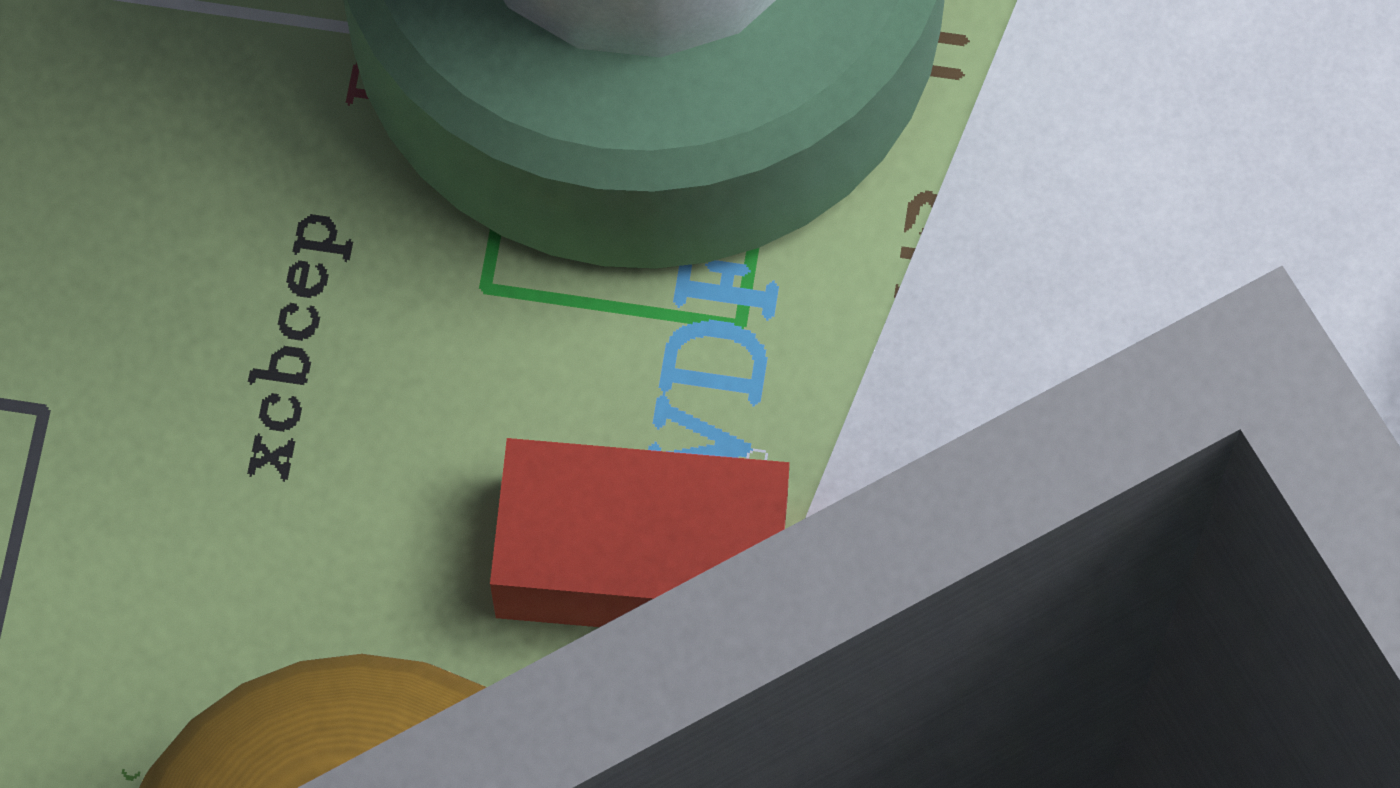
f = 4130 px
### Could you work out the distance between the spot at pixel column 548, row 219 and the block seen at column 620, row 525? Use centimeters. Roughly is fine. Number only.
4

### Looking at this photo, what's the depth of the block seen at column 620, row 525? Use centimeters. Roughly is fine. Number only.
53

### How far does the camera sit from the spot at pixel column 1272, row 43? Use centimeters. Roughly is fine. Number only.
57

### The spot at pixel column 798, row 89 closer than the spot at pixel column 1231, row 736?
Nope.

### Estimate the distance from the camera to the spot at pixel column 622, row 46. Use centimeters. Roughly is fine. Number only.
53

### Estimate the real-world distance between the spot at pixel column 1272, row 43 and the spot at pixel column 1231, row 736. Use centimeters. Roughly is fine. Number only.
22

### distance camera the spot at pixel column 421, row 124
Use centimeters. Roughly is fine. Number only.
54

